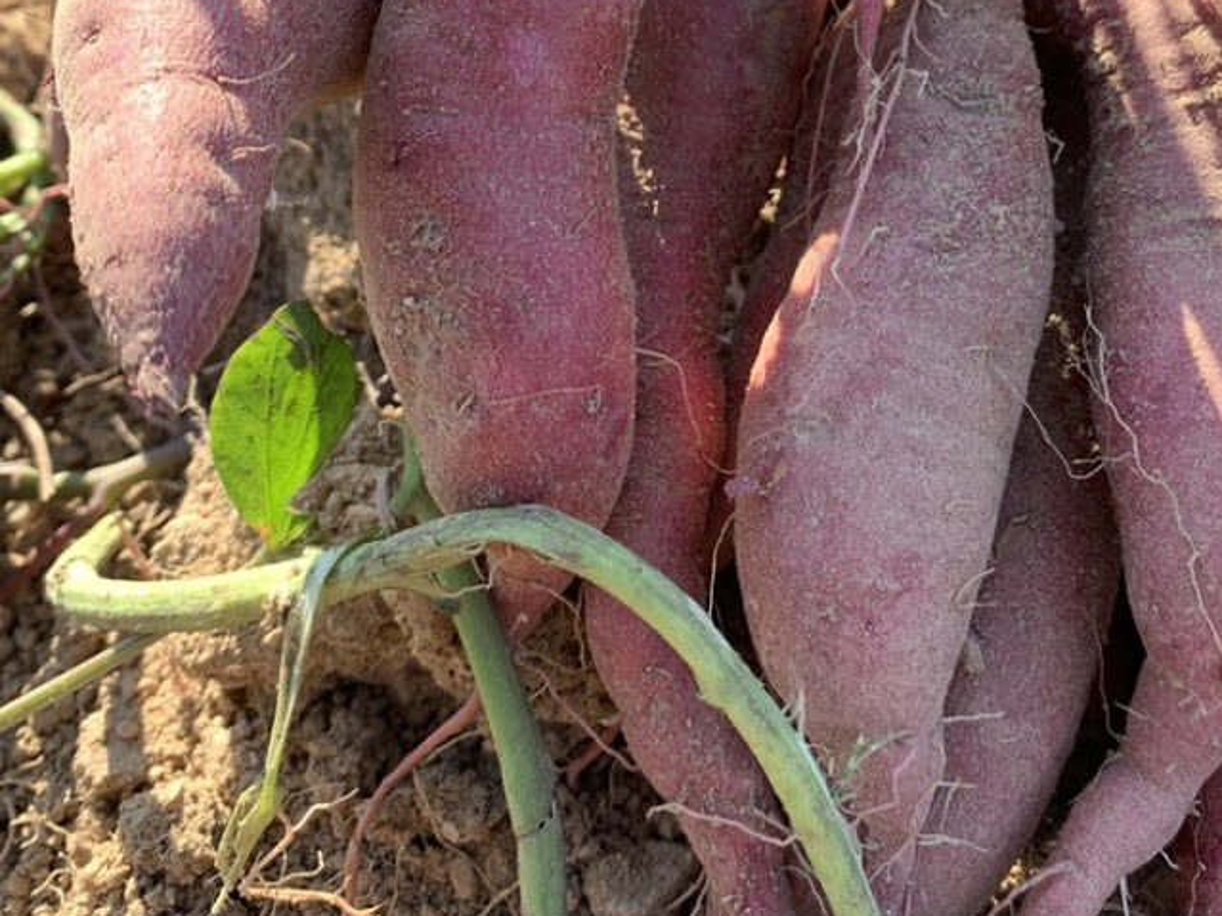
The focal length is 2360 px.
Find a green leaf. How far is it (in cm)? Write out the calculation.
Position in the image: (280, 419)
Edge pixels: (255, 530), (306, 303)
Size in pixels = √((306 − 255)² + (530 − 303)²) = 233 px
Physical size ≈ 3.3 cm
Distance from the camera = focal length × physical size ÷ size in pixels = 2360 × 3.3 ÷ 233 = 33.4 cm
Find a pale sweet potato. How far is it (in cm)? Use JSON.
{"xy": [232, 29], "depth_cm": 32.4}
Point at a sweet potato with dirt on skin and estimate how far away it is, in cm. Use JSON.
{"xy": [683, 264], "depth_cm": 35.6}
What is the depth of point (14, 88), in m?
0.459
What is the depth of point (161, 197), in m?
0.306
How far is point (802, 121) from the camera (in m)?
0.374
